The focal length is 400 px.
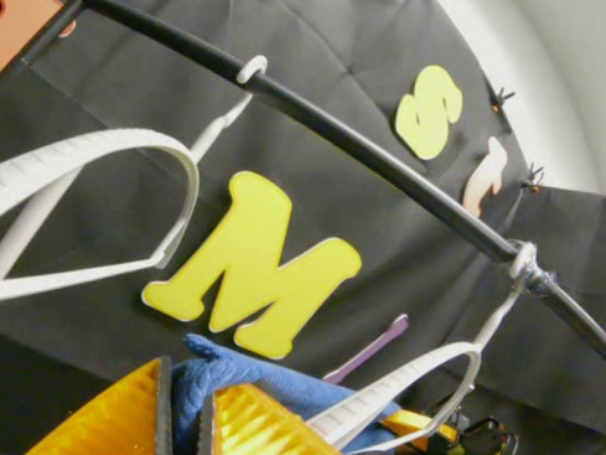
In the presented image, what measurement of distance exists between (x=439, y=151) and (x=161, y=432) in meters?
0.877

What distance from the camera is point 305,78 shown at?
1.981 feet

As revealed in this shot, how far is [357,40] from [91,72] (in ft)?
1.564

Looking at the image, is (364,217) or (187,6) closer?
(187,6)

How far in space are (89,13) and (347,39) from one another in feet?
1.450

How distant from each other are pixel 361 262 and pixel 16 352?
0.619 m

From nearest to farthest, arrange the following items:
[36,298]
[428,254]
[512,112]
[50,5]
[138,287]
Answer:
[50,5], [36,298], [138,287], [428,254], [512,112]

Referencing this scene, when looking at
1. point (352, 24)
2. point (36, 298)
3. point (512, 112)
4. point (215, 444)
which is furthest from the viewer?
point (512, 112)

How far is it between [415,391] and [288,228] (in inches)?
25.82

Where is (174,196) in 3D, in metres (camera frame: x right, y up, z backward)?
(-0.170, 0.046, -0.504)

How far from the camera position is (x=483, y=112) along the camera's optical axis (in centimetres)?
93.5

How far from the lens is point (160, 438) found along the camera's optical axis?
8.4 cm

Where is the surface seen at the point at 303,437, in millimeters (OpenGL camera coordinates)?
(5, -64, -95)

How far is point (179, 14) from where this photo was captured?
452 mm

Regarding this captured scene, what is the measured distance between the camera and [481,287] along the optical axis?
96.6cm

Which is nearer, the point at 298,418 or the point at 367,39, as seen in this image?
the point at 298,418

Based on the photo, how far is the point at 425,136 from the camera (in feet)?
2.665

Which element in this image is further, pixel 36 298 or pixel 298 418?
pixel 36 298

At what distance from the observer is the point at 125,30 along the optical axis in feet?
1.367

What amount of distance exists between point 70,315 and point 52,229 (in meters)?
0.144

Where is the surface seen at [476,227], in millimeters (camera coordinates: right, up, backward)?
(119, -3, -253)

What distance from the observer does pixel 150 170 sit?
0.475 metres

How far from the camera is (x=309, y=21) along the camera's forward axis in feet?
1.911
